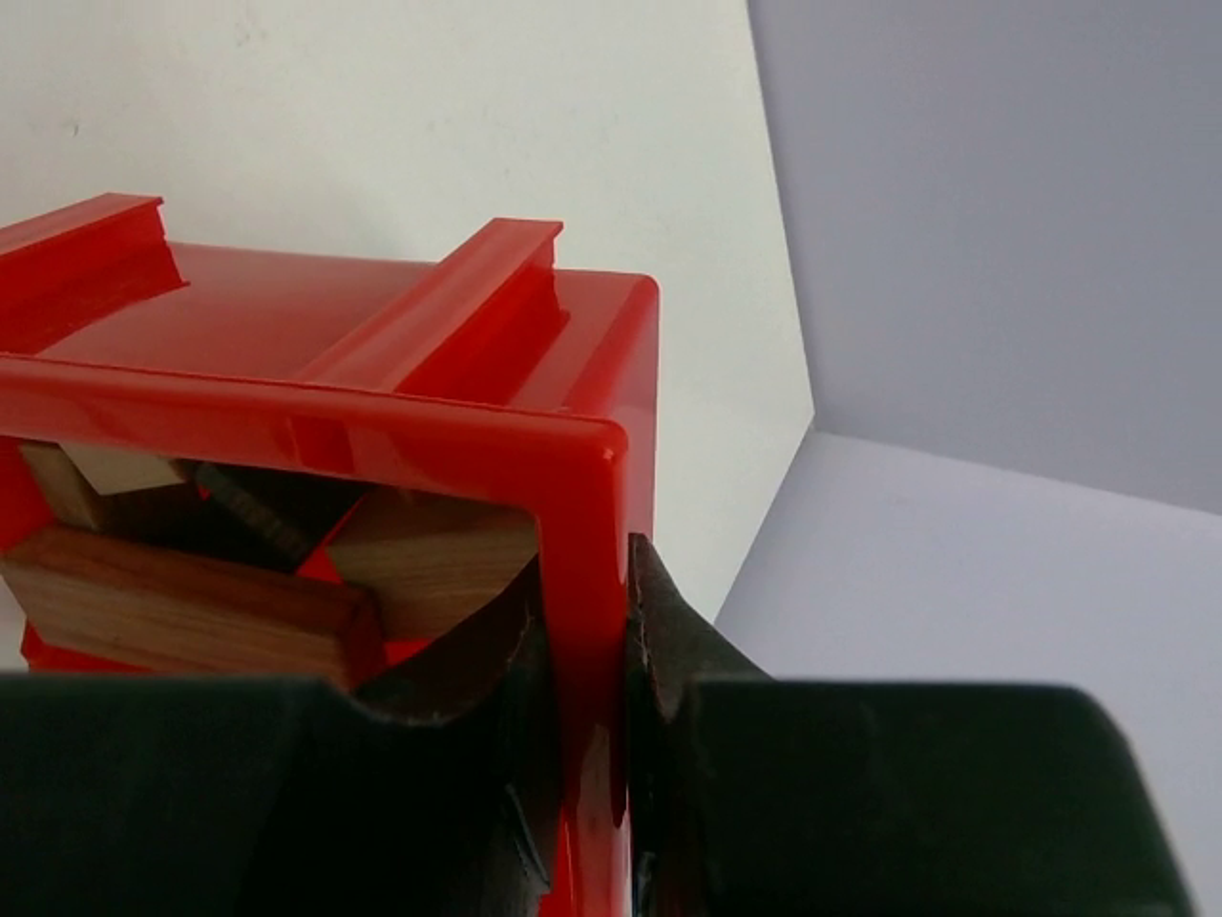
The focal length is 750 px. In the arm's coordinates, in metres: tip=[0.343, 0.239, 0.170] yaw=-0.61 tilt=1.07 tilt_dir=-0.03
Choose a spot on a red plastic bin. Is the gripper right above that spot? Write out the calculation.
Red plastic bin: pixel (485, 373)
Where the gripper would land: (182, 409)
Offset right in the picture: about -0.024 m, after correcting for the viewing angle (in raw pixels, the point is right of the landing spot)
Offset up in the picture: about 0.040 m
Picture right, in the arm's axes = (cos(yaw), sin(yaw)) = (cos(-0.61), sin(-0.61)) = (0.820, -0.573)
Picture up, in the arm's axes = (-sin(yaw), cos(yaw)) = (0.573, 0.820)
Move = offset right * picture right + offset up * picture up = -0.024 * (0.820, -0.573) + 0.040 * (0.573, 0.820) = (0.003, 0.047) m
Goal = tip + move = (0.343, 0.239) + (0.003, 0.047) = (0.346, 0.286) m
Distance to move = sqrt(0.003^2 + 0.047^2) = 0.047 m
Lined up (within 0.02 m)? 0.047 >= 0.02, so no
